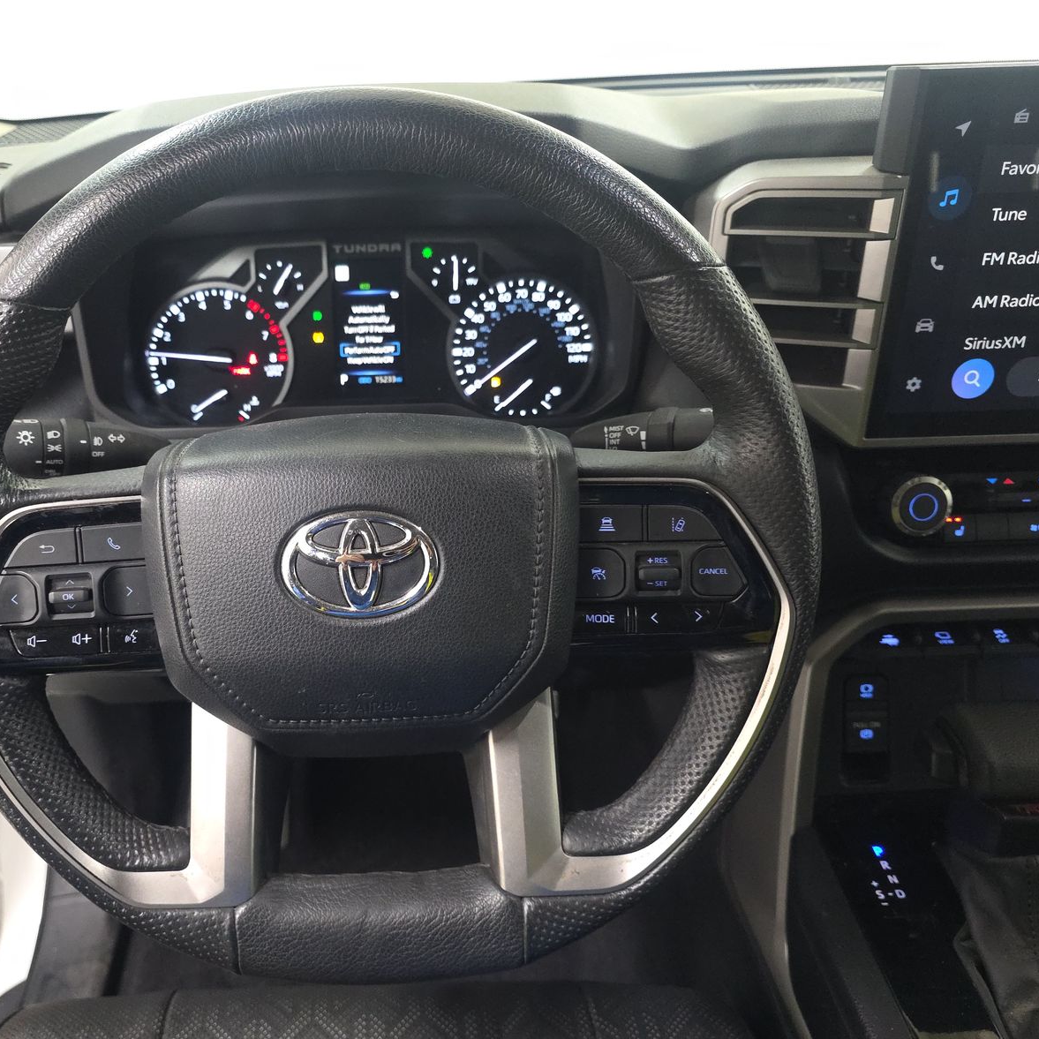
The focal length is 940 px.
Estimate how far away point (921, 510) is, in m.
0.527
